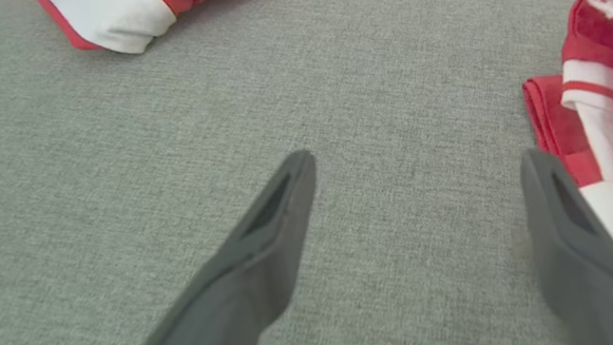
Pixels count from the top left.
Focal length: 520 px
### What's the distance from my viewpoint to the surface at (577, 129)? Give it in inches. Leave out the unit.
6.4

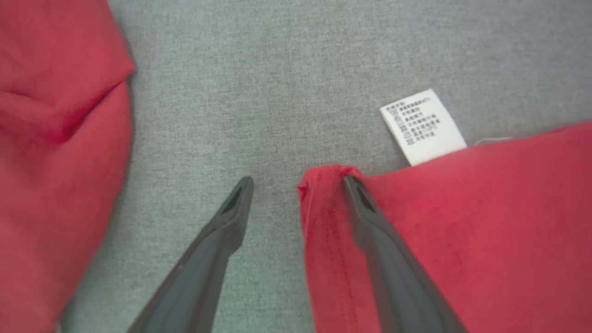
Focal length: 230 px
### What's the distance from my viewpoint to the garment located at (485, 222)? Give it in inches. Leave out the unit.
4.0

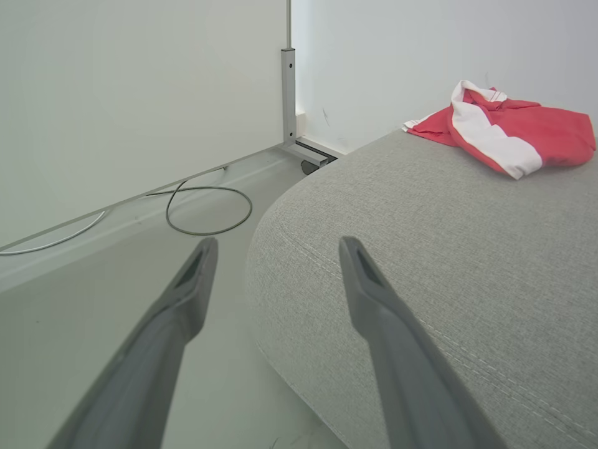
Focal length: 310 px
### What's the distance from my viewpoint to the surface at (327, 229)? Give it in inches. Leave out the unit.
12.0

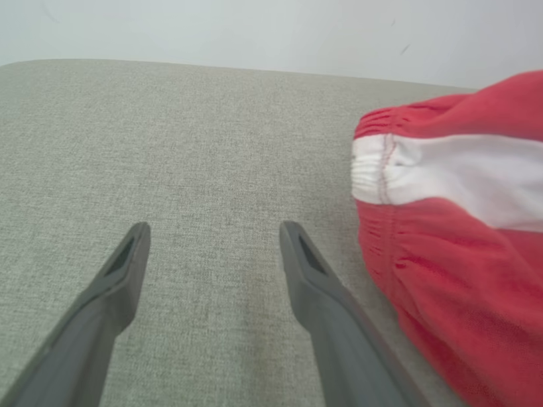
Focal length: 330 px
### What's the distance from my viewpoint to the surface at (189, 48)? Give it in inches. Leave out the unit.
20.9

